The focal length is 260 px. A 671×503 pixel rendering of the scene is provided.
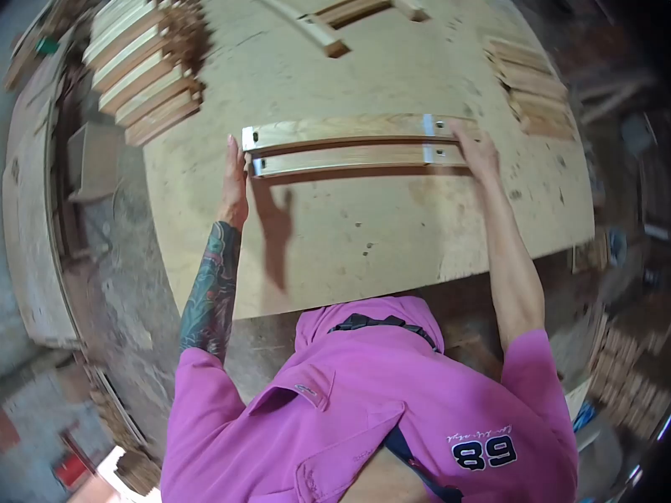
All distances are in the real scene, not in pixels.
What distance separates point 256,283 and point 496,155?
53.9 centimetres

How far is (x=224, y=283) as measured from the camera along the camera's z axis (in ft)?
1.16

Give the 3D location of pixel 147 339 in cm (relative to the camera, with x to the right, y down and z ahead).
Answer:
(-153.2, 71.7, 162.5)

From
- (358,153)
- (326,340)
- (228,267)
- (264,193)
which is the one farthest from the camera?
(264,193)

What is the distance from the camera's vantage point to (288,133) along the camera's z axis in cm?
41.7

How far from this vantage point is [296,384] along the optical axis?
0.799ft

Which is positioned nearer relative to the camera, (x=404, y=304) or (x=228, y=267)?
(x=228, y=267)

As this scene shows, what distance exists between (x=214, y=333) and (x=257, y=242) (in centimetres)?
24.1

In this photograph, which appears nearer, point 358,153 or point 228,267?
point 228,267

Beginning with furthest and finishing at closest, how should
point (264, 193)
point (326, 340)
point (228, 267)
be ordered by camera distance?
point (264, 193) > point (326, 340) > point (228, 267)

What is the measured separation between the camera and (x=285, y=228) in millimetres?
520

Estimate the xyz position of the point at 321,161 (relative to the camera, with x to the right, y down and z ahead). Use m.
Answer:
(-0.023, -0.167, 0.459)

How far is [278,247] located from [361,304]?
0.21 m

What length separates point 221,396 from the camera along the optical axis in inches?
9.59

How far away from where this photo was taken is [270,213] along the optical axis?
51.4 cm

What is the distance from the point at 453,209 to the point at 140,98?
2.492 feet

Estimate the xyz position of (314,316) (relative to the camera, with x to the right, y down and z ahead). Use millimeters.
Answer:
(-44, 140, 547)

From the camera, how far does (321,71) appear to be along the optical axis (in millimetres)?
470

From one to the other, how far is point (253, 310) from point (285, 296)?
84mm

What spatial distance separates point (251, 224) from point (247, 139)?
0.18 metres

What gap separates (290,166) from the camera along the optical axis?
0.46m

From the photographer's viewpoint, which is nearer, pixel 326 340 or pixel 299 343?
pixel 326 340

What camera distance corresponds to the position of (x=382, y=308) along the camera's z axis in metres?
0.52
